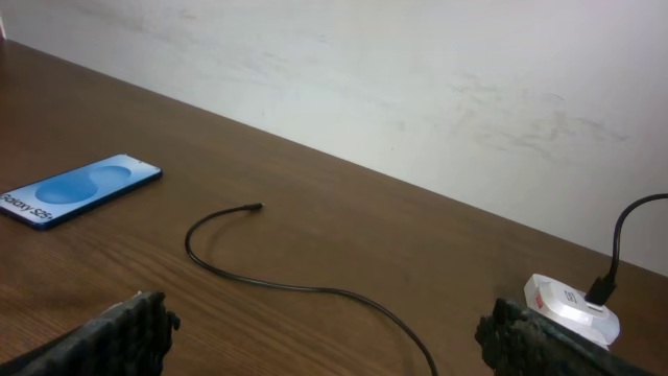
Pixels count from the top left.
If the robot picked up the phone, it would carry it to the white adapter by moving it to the right in the frame.
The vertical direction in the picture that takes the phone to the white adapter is down.
